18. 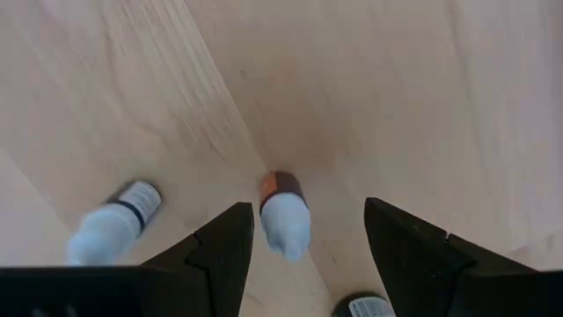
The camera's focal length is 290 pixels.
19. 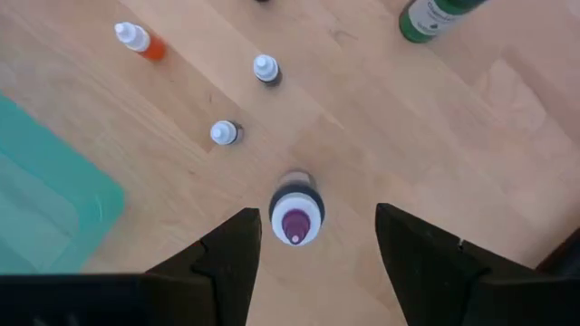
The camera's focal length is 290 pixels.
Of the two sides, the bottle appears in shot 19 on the left.
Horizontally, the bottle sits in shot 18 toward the left.
